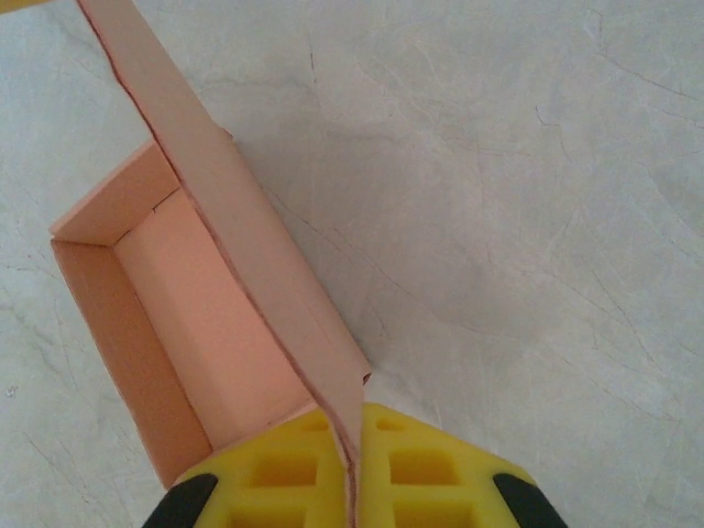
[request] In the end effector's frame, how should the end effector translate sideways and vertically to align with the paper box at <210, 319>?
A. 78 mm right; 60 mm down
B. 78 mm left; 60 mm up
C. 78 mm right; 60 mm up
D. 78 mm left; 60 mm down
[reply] D
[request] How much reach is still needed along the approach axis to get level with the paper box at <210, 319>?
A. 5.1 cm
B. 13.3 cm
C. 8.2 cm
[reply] B
